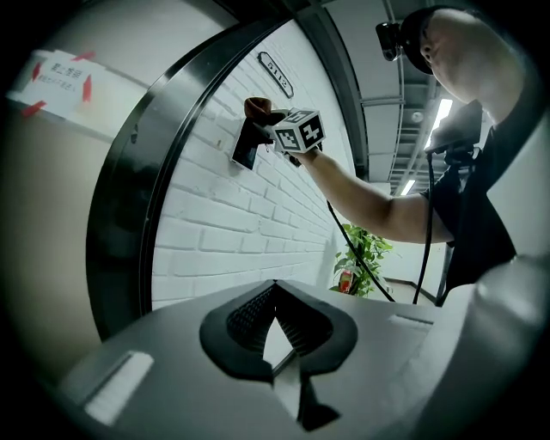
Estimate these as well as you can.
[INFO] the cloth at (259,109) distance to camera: 0.256 m
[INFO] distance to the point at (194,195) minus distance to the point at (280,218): -0.276 m
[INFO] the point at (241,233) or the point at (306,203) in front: the point at (241,233)
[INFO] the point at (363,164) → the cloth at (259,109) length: 3.809 m
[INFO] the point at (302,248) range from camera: 0.744 m
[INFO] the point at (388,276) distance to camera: 3.556 m
